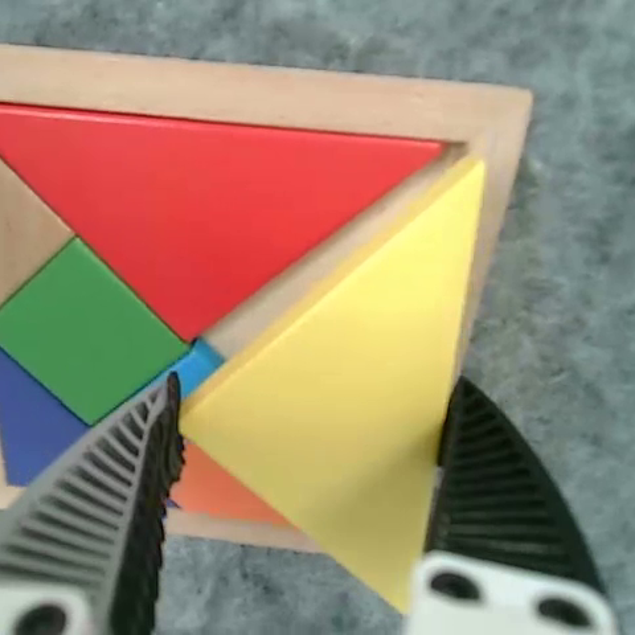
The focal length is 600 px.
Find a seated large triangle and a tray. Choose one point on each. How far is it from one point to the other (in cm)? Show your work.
Seated large triangle: pixel (199, 197), depth: about 12.3 cm
Tray: pixel (226, 78), depth: about 11.3 cm
Difference across the image: about 2.1 cm
Depth difference = 12.3 - 11.3 = 1.0 cm
Straight-line distance = sqrt(difference across the image^2 + depth difference^2) = sqrt(2.1^2 + 1.0^2) = 2.3 cm
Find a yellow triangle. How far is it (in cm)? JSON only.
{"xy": [356, 344], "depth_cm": 10.2}
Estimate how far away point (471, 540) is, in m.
0.079
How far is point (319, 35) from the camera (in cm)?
11.5
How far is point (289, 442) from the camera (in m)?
0.111
